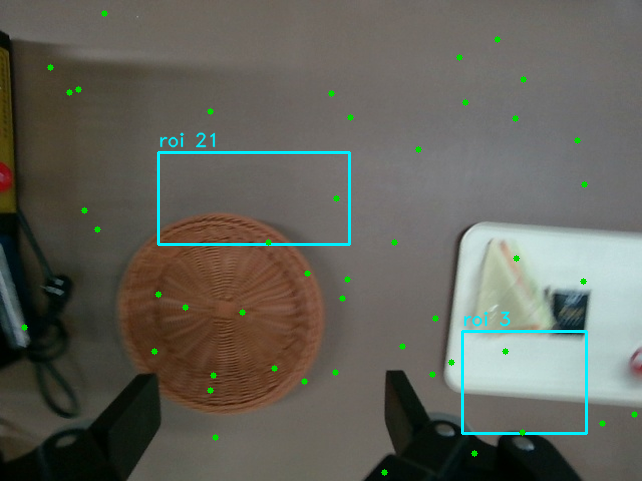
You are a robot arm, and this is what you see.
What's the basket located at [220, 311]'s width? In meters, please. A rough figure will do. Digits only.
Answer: 0.29
